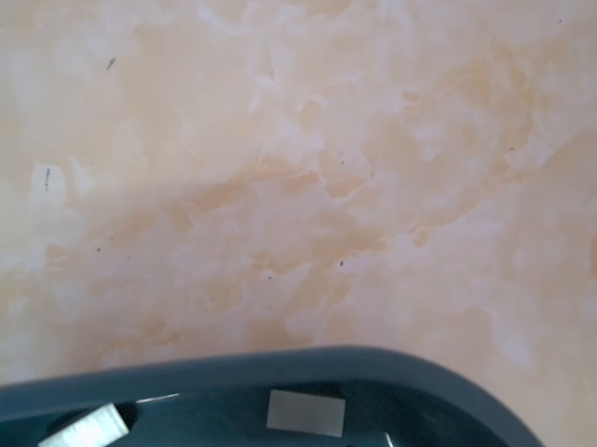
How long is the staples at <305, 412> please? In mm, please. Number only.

27

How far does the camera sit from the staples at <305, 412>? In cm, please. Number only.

12.3

